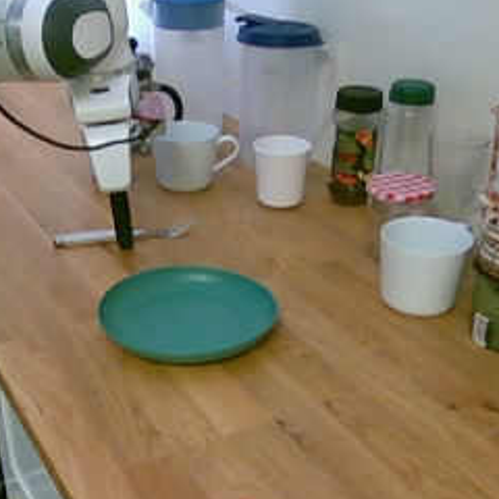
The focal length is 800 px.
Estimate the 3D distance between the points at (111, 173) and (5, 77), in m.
0.15
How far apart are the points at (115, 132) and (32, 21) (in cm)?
14.7
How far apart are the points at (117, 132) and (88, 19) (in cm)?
12.3
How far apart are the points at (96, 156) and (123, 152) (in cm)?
3.1
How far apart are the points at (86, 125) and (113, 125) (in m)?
0.03
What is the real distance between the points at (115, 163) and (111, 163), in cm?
0.5
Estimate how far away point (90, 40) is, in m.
0.84
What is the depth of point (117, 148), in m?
0.91
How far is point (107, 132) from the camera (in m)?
0.91
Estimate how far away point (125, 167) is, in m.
0.92
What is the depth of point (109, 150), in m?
0.91
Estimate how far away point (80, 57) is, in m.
0.83
